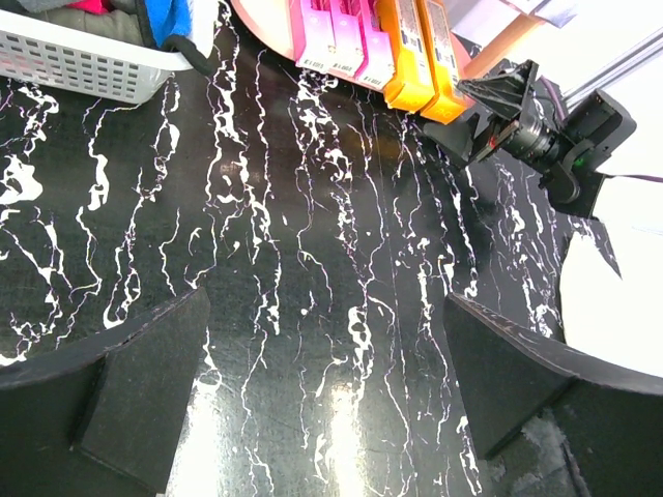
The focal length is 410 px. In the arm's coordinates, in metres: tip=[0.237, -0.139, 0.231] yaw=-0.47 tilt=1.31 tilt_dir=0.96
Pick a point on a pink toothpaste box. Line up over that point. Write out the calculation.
Pink toothpaste box: pixel (314, 41)
Where the gripper would land: (199, 369)
Error right in the image ≈ 0.060 m
Error up in the image ≈ 0.338 m
Image right, in the arm's axes = (cos(yaw), sin(yaw)) = (cos(-0.47), sin(-0.47)) = (0.892, -0.453)
Image up, in the arm's axes = (-sin(yaw), cos(yaw)) = (0.453, 0.892)
Move = error right · image right + error up · image up = 0.060 · (0.892, -0.453) + 0.338 · (0.453, 0.892) = (0.207, 0.274) m
Target = tip + move = (0.237, -0.139) + (0.207, 0.274) = (0.444, 0.135) m
Distance to move = √(0.207² + 0.274²) = 0.343 m
Already lined up (within 0.02 m)? 0.343 ≥ 0.02, so no
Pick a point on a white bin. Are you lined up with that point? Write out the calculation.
White bin: pixel (42, 52)
Where the gripper would land: (199, 369)
Error right in the image ≈ -0.152 m
Error up in the image ≈ 0.198 m
Image right, in the arm's axes = (cos(yaw), sin(yaw)) = (cos(-0.47), sin(-0.47)) = (0.892, -0.453)
Image up, in the arm's axes = (-sin(yaw), cos(yaw)) = (0.453, 0.892)
Move = error right · image right + error up · image up = -0.152 · (0.892, -0.453) + 0.198 · (0.453, 0.892) = (-0.046, 0.245) m
Target = tip + move = (0.237, -0.139) + (-0.046, 0.245) = (0.191, 0.106) m
Distance to move = √((-0.046)² + 0.245²) = 0.249 m
Lined up (within 0.02 m)? 0.249 ≥ 0.02, so no
